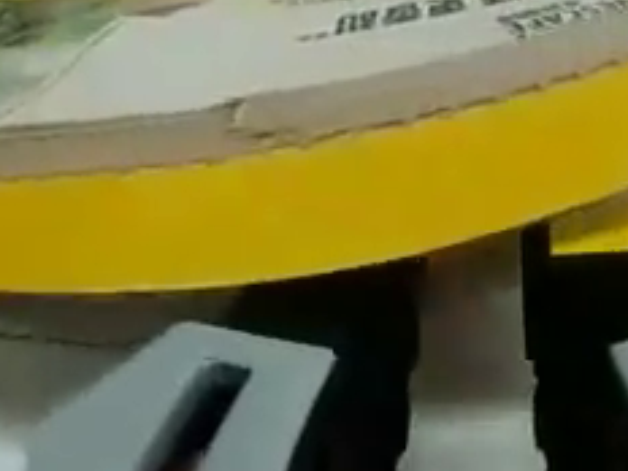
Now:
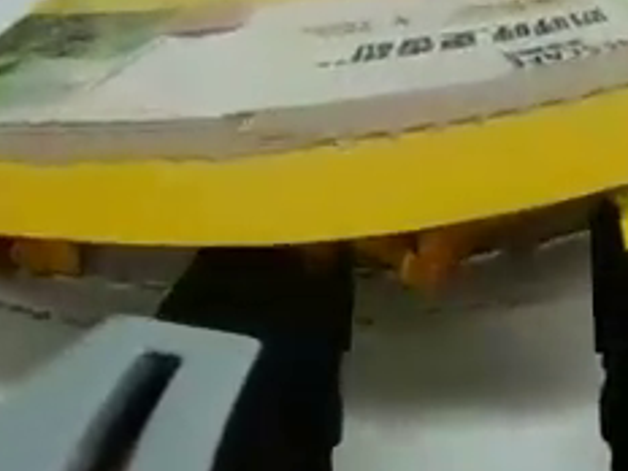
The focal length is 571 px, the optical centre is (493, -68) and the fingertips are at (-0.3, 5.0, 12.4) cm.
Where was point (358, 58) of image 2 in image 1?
[341, 30]
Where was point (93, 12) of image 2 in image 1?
out of view
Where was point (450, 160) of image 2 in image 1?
[483, 148]
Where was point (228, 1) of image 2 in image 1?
out of view
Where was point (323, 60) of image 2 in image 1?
[302, 34]
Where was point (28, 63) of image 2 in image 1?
out of view
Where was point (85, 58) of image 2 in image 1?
[42, 46]
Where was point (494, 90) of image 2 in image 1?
[496, 62]
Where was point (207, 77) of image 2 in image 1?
[176, 60]
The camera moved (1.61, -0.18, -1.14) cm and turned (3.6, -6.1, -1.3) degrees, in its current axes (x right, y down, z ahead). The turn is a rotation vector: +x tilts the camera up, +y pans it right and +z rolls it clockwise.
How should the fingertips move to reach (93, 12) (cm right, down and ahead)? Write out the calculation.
In image 1: out of view, so can't triangulate
Estimated depth ≈ 19.2 cm
Right of the camera ≈ -16.6 cm
Down from the camera ≈ 3.3 cm
Offset = (right, down, depth) - fingertips = (-16.6, 3.3, 19.2) - (-0.3, 5.0, 12.4) = (-16.3, -1.7, 6.8) cm
Is that point where the fingertips would close? no
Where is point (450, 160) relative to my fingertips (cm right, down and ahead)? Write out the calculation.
In image 1: (483, 148)
Lens distortion: significant, but it mostly cancels in the depth
Without the rotation = (483, 148) rotated by (-3.6, 6.1, 1.3) degrees = (539, 191)
Disparity in x = 539 - 450 = 89 px
Pixels from centre = 539 - 493 = 46 px
Depth = (focal length * move right - pixels from centre * move ahead) / disparity = (571 * 1.61 - 46 * (-1.14)) / 89 = (919.31 - (-52.44)) / 89 = 971.75 / 89 = 10.9 cm
Right of the camera ≈ -0.9 cm
Down from the camera ≈ 4.6 cm
Offset = (right, down, depth) - fingertips = (-0.9, 4.6, 10.9) - (-0.3, 5.0, 12.4) = (-0.6, -0.4, -1.5) cm
Is that point where the fingertips would close? yes
